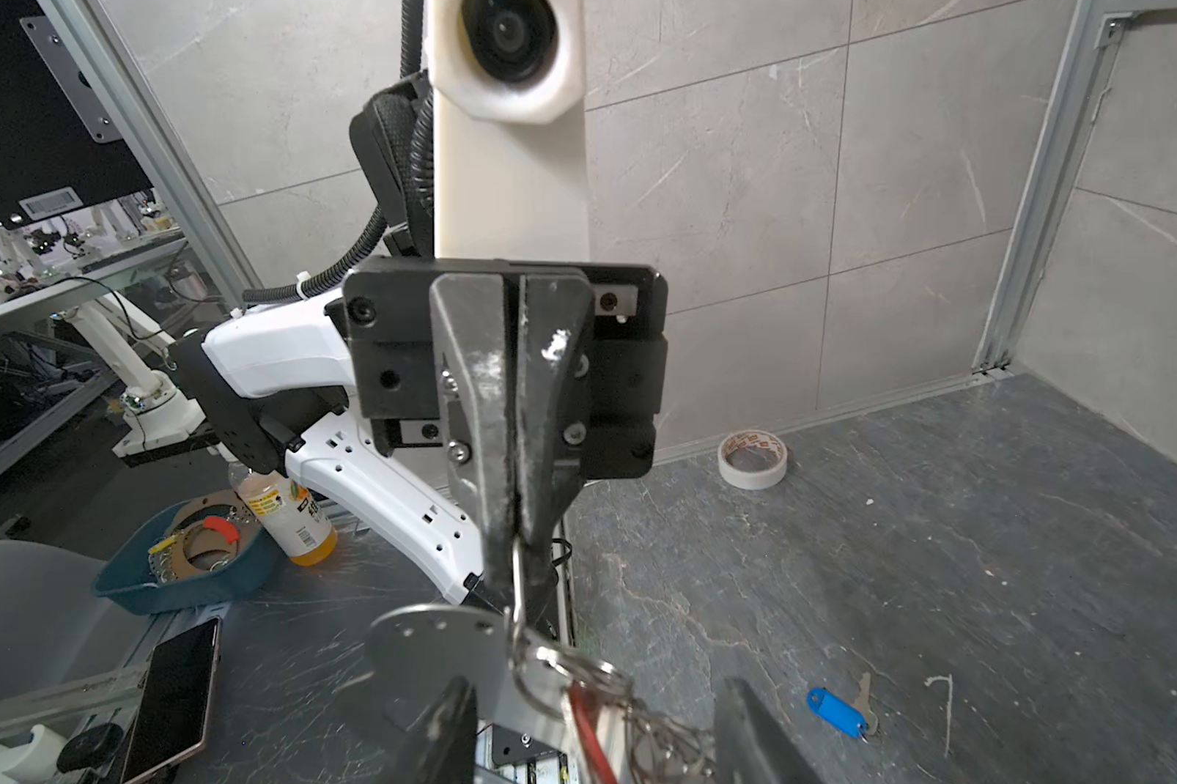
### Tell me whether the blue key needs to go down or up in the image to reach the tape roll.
Up

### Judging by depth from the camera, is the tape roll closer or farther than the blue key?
Farther

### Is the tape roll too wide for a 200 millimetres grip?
No

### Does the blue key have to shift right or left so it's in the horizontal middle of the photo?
Left

